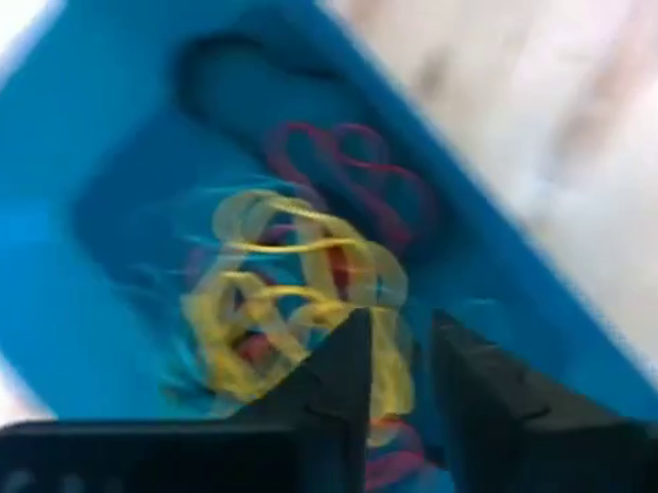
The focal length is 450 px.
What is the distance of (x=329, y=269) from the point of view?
22.4 centimetres

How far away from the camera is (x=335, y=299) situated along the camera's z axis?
0.225m

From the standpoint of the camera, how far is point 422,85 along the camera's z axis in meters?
0.206

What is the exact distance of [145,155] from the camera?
0.788 feet

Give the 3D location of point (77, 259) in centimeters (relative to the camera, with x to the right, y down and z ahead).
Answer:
(-13.9, 0.7, 25.4)

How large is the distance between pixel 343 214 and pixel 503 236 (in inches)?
3.05

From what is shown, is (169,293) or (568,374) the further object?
(169,293)

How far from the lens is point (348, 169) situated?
0.218 m

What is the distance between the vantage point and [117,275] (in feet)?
0.826

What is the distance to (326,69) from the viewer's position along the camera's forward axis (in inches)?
8.39

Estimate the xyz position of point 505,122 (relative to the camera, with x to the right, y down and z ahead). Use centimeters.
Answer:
(8.1, -5.7, 20.0)

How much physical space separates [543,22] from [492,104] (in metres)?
0.041

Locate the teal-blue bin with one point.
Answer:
[25,274]

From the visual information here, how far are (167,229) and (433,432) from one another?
0.174 meters

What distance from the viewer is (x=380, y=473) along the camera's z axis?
226mm

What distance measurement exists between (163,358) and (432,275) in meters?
0.153
